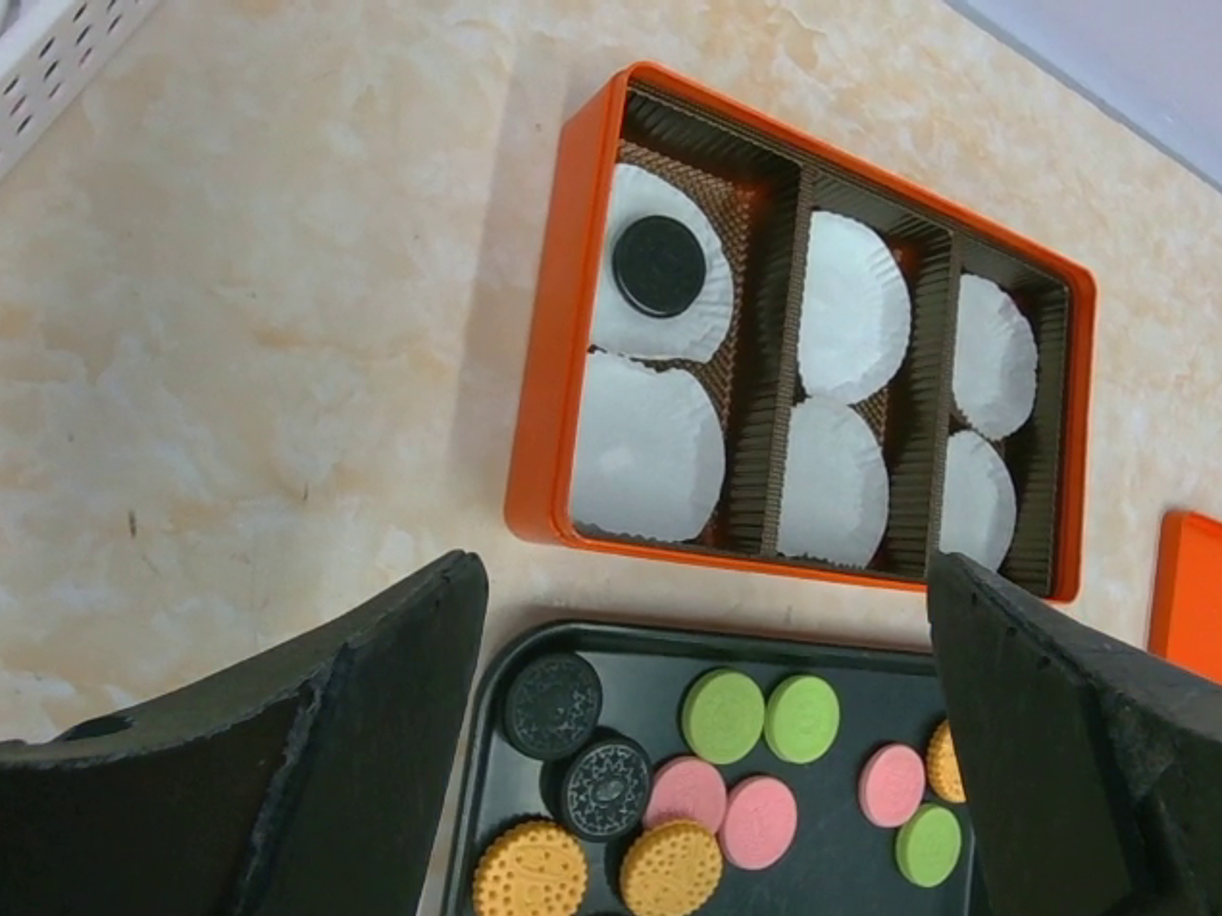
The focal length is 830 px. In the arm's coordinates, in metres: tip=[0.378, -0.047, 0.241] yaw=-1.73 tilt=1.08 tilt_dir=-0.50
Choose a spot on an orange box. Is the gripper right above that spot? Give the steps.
Orange box: at (651, 116)
Spot straight below the gripper: (411, 563)
Gap right in the picture ~ 0.086 m
Gap up in the picture ~ 0.197 m
Picture right, in the arm's axes = (cos(yaw), sin(yaw)) = (cos(-1.73), sin(-1.73)) = (-0.159, -0.987)
Picture up, in the arm's axes = (-sin(yaw), cos(yaw)) = (0.987, -0.159)
Move = gap right * picture right + gap up * picture up = 0.086 * (-0.159, -0.987) + 0.197 * (0.987, -0.159) = (0.181, -0.116) m
New position = tip + move = (0.378, -0.047) + (0.181, -0.116) = (0.559, -0.163) m
Length of the move = sqrt(0.181**2 + (-0.116)**2) = 0.215 m
Lined up (within 0.02 m)? 0.215 >= 0.02, so no
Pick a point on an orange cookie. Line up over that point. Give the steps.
Orange cookie: at (534, 866)
Spot straight below the gripper: (411, 563)
Gap right in the picture ~ 0.054 m
Gap up in the picture ~ -0.127 m
Picture right, in the arm's axes = (cos(yaw), sin(yaw)) = (cos(-1.73), sin(-1.73)) = (-0.159, -0.987)
Picture up, in the arm's axes = (-sin(yaw), cos(yaw)) = (0.987, -0.159)
Move = gap right * picture right + gap up * picture up = 0.054 * (-0.159, -0.987) + (-0.127) * (0.987, -0.159) = (-0.134, -0.033) m
New position = tip + move = (0.378, -0.047) + (-0.134, -0.033) = (0.244, -0.080) m
Length of the move = sqrt((-0.134)**2 + (-0.033)**2) = 0.138 m
Lined up to begin with (within 0.02 m)? 0.138 >= 0.02, so no
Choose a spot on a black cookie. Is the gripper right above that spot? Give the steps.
Black cookie: at (555, 693)
Spot straight below the gripper: (411, 563)
Gap right in the picture ~ 0.059 m
Gap up in the picture ~ -0.055 m
Picture right, in the arm's axes = (cos(yaw), sin(yaw)) = (cos(-1.73), sin(-1.73)) = (-0.159, -0.987)
Picture up, in the arm's axes = (-sin(yaw), cos(yaw)) = (0.987, -0.159)
Move = gap right * picture right + gap up * picture up = 0.059 * (-0.159, -0.987) + (-0.055) * (0.987, -0.159) = (-0.064, -0.049) m
New position = tip + move = (0.378, -0.047) + (-0.064, -0.049) = (0.314, -0.096) m
Length of the move = sqrt((-0.064)**2 + (-0.049)**2) = 0.081 m
Lined up (within 0.02 m)? 0.081 >= 0.02, so no
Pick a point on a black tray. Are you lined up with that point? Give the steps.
Black tray: at (834, 880)
Spot straight below the gripper: (411, 563)
Gap right in the picture ~ 0.228 m
Gap up in the picture ~ -0.170 m
Picture right, in the arm's axes = (cos(yaw), sin(yaw)) = (cos(-1.73), sin(-1.73)) = (-0.159, -0.987)
Picture up, in the arm's axes = (-sin(yaw), cos(yaw)) = (0.987, -0.159)
Move = gap right * picture right + gap up * picture up = 0.228 * (-0.159, -0.987) + (-0.170) * (0.987, -0.159) = (-0.204, -0.198) m
New position = tip + move = (0.378, -0.047) + (-0.204, -0.198) = (0.174, -0.245) m
Length of the move = sqrt((-0.204)**2 + (-0.198)**2) = 0.284 m
Lined up (within 0.02 m)? 0.284 >= 0.02, so no
